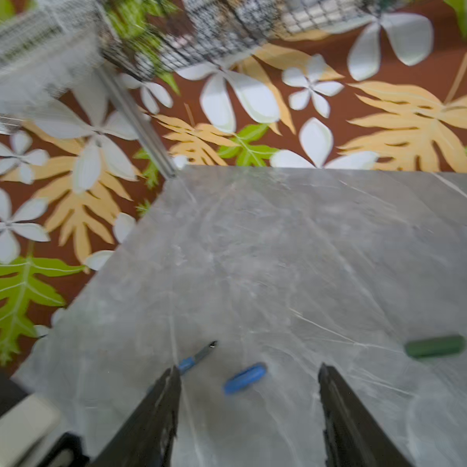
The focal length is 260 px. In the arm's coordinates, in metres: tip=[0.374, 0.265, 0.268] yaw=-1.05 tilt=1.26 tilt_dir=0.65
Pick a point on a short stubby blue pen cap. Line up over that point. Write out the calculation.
Short stubby blue pen cap: pixel (244, 378)
Where the gripper would land: (338, 460)
Gap right in the image ≈ -0.097 m
Gap up in the image ≈ 0.081 m
Image right, in the arm's axes = (cos(yaw), sin(yaw)) = (cos(-1.05), sin(-1.05)) = (0.498, -0.867)
Image up, in the arm's axes = (-sin(yaw), cos(yaw)) = (0.867, 0.498)
Move = gap right × image right + gap up × image up = -0.097 × (0.498, -0.867) + 0.081 × (0.867, 0.498) = (0.022, 0.124) m
Target = tip + move = (0.374, 0.265) + (0.022, 0.124) = (0.396, 0.389) m
Distance to move = √(0.022² + 0.124²) = 0.126 m
Already lined up (within 0.02 m)? 0.126 ≥ 0.02, so no
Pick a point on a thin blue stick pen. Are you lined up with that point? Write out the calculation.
Thin blue stick pen: pixel (197, 358)
Where the gripper would land: (338, 460)
Gap right in the image ≈ -0.174 m
Gap up in the image ≈ 0.116 m
Image right, in the arm's axes = (cos(yaw), sin(yaw)) = (cos(-1.05), sin(-1.05)) = (0.498, -0.867)
Image up, in the arm's axes = (-sin(yaw), cos(yaw)) = (0.867, 0.498)
Move = gap right × image right + gap up × image up = -0.174 × (0.498, -0.867) + 0.116 × (0.867, 0.498) = (0.014, 0.209) m
Target = tip + move = (0.374, 0.265) + (0.014, 0.209) = (0.388, 0.474) m
Distance to move = √(0.014² + 0.209²) = 0.209 m
Lined up (within 0.02 m)? 0.209 ≥ 0.02, so no
